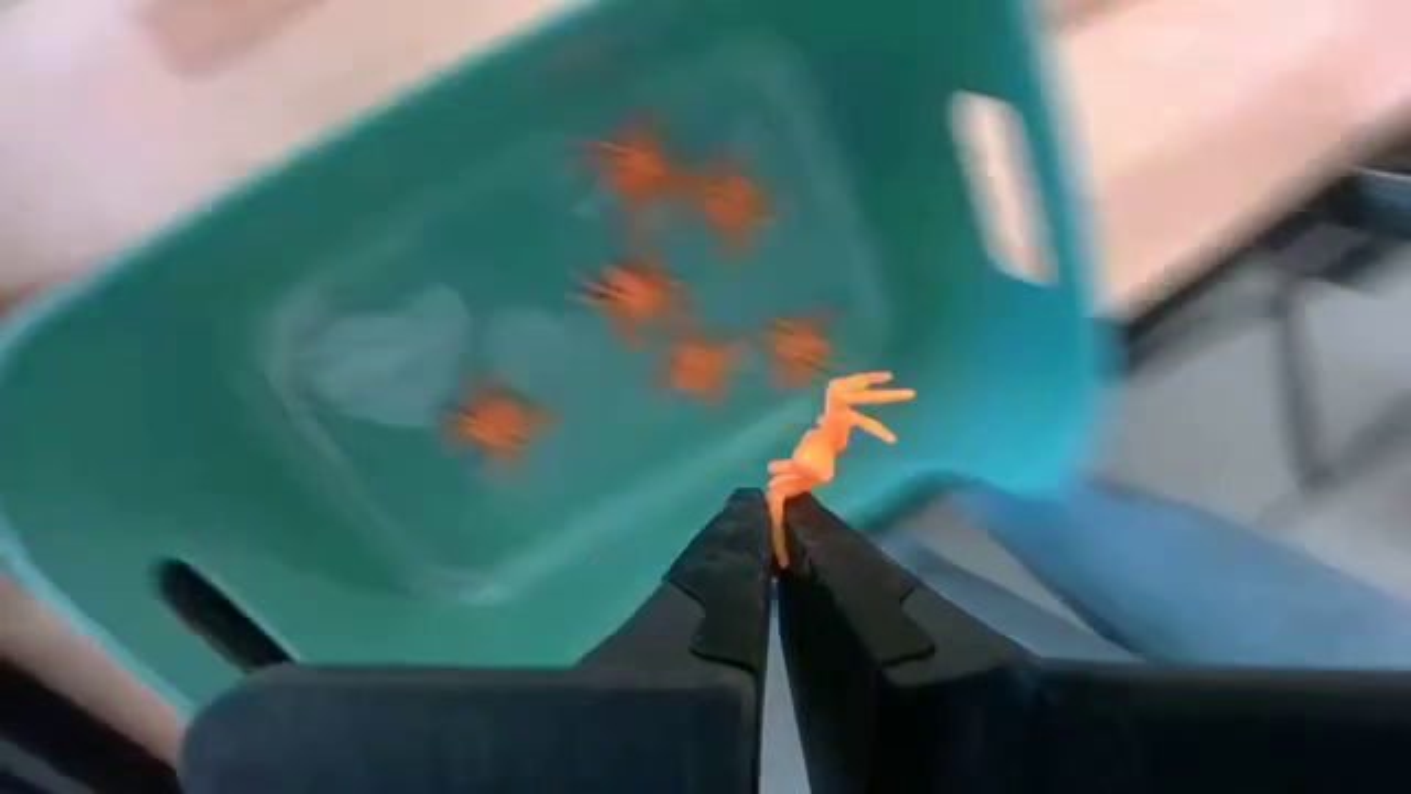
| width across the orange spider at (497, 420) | 2.1 cm |
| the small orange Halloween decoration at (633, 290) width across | 2.2 cm |
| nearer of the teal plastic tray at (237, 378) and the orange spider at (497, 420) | The teal plastic tray |
